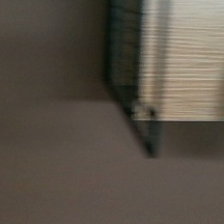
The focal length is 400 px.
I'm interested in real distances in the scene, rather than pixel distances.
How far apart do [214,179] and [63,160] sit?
20.4 cm

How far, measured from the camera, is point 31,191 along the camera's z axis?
0.540 meters

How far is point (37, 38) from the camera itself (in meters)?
0.482

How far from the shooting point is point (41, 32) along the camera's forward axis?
1.577ft

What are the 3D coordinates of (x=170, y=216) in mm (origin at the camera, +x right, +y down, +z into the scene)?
(80, 146, 578)

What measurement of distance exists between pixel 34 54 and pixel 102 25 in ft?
0.288

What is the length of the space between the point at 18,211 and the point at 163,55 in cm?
32.2

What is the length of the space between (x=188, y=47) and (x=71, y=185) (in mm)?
274

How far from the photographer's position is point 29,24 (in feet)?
1.561

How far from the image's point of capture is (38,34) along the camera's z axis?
1.576ft

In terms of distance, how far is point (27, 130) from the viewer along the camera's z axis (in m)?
0.514

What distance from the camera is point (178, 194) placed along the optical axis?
0.569m

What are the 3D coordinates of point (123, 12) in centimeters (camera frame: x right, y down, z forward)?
(1.2, -11.3, 47.4)

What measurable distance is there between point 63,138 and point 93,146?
4.1 cm

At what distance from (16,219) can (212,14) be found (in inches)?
14.75

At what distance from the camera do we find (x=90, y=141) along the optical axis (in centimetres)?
53.0

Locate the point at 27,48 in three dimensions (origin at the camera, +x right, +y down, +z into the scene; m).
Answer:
(-0.103, -0.078, 0.484)

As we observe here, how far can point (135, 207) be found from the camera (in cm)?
56.7
